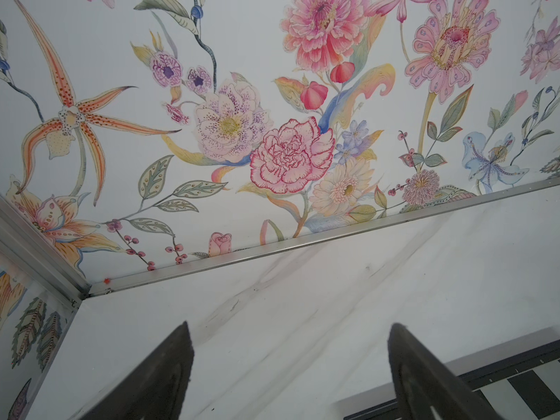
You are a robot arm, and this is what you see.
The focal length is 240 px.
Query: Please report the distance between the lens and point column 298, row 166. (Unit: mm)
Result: About 430mm.
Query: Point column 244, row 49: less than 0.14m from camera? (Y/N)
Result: N
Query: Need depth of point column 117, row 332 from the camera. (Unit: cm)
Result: That's 38.9cm.
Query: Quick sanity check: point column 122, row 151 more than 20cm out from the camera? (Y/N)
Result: Y
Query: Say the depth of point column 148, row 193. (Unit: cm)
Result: The camera is 40.6cm from point column 148, row 193.
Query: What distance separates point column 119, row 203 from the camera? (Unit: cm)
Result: Roughly 40.6cm from the viewpoint.
